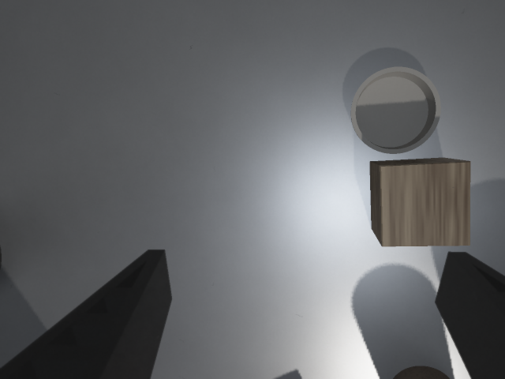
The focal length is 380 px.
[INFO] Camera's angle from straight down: 12°
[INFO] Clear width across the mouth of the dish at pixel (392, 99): 4.6 cm
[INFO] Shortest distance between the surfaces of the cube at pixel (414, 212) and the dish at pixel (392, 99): 0.5 cm
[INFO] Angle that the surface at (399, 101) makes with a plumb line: 90°
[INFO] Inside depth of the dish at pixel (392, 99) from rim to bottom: 1.2 cm
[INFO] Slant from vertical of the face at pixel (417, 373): 2°
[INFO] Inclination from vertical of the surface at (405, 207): 90°
